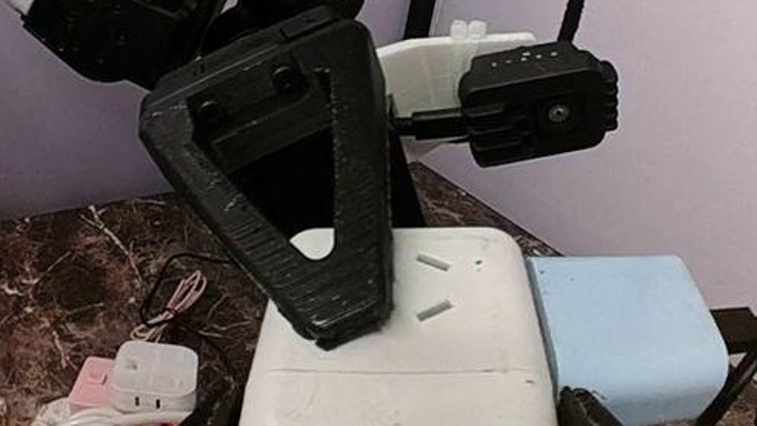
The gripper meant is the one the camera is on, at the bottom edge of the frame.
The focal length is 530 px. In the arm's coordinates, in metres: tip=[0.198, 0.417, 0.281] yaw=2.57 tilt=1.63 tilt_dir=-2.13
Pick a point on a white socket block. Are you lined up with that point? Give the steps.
White socket block: at (423, 417)
Spot straight below the gripper: below the image
Gap right in the image: about 0.000 m
Gap up in the image: about -0.013 m, after correcting for the viewing angle (in raw pixels, the point is above the landing spot)
Image right, in the arm's axes = (cos(yaw), sin(yaw)) = (cos(2.57), sin(2.57)) = (-0.841, 0.541)
Image up, in the arm's axes = (-sin(yaw), cos(yaw)) = (-0.541, -0.841)
Move = gap right * image right + gap up * image up = 0.000 * (-0.841, 0.541) + (-0.013) * (-0.541, -0.841) = (0.007, 0.011) m
New position = tip + move = (0.198, 0.417) + (0.007, 0.011) = (0.205, 0.428) m
Length of the move = sqrt(0.007^2 + 0.011^2) = 0.013 m
Lined up (within 0.02 m)? 0.013 < 0.02, so yes
